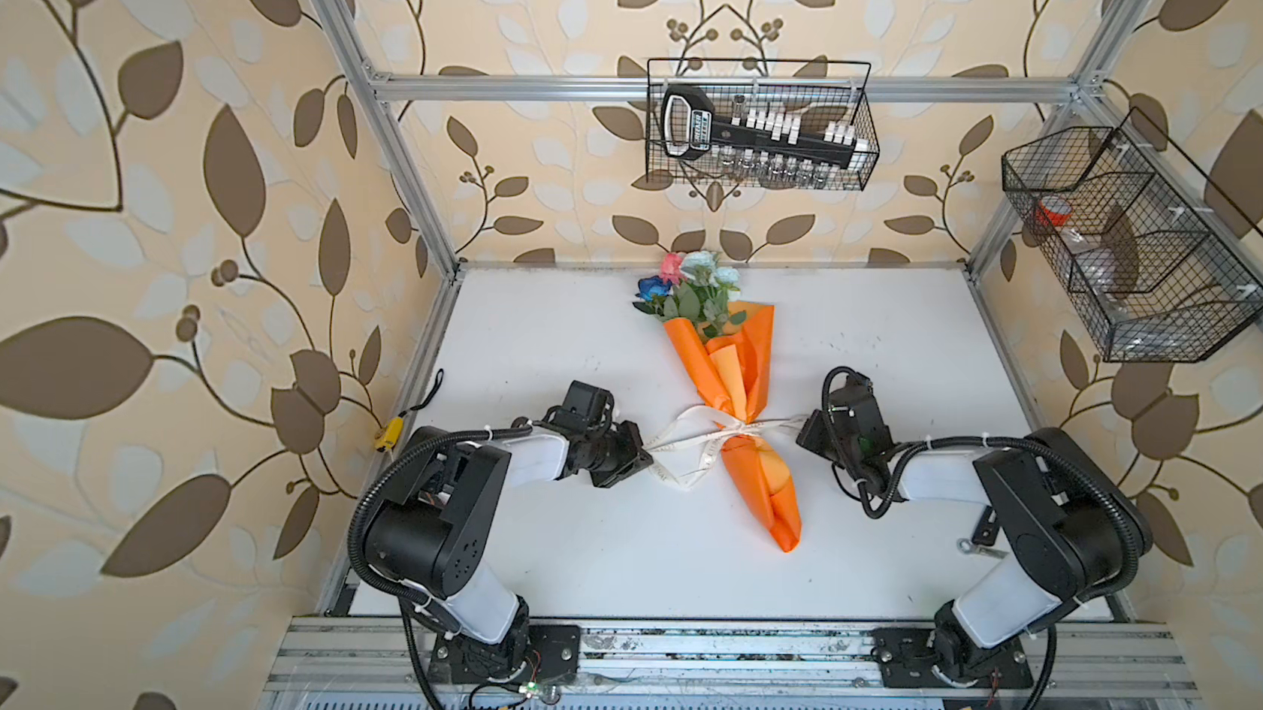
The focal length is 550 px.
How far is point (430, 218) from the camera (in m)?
1.154
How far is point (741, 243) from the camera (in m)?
1.226
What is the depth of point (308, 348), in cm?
82.1
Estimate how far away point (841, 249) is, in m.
1.233
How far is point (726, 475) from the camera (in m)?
0.913
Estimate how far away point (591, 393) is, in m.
0.776
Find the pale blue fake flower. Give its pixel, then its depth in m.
(709, 285), 1.161 m
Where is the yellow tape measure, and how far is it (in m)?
(392, 433), 0.982 m
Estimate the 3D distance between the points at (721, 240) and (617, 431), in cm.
53.4
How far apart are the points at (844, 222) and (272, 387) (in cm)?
104.7
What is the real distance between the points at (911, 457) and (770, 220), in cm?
65.3
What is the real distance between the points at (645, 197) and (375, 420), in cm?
65.9
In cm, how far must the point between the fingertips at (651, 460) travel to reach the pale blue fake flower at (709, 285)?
39.8
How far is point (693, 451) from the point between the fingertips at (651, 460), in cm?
7.3
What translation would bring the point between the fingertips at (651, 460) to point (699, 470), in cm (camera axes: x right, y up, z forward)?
8.1, -1.6, -0.8
